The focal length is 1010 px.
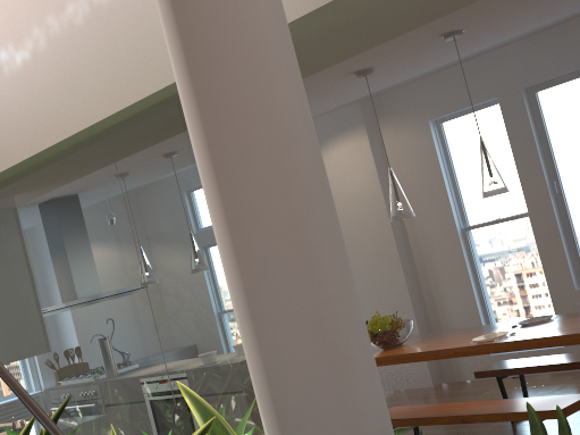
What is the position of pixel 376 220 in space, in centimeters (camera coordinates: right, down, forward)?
(80, 3, 946)

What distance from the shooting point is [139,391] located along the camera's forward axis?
472 cm

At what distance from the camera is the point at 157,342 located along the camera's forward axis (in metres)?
4.55

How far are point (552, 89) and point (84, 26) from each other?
16.1 feet

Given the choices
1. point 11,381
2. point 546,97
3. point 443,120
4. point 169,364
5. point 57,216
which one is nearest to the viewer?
point 11,381

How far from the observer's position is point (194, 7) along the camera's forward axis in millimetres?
2545

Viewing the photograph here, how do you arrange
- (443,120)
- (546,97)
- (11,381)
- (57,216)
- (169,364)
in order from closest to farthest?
1. (11,381)
2. (169,364)
3. (57,216)
4. (546,97)
5. (443,120)

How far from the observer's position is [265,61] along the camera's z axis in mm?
2547

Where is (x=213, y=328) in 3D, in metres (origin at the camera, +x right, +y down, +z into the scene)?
(-0.32, 0.47, 4.23)

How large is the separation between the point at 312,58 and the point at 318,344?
1960 millimetres

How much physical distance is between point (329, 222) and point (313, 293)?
20 centimetres

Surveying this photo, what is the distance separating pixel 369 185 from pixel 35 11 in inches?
208

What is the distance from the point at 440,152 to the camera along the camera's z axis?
9.03 m

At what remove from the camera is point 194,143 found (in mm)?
2626

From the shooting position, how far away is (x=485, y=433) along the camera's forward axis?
691cm

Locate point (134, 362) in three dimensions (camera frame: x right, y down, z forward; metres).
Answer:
(-0.73, 0.68, 4.70)

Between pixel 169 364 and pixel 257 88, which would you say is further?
pixel 169 364

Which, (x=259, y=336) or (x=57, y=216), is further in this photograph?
(x=57, y=216)

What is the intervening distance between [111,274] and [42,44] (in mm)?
1113

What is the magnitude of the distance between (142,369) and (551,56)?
4.80 meters

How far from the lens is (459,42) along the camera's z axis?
642cm

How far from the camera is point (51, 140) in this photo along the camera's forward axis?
4640mm

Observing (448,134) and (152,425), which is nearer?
(152,425)
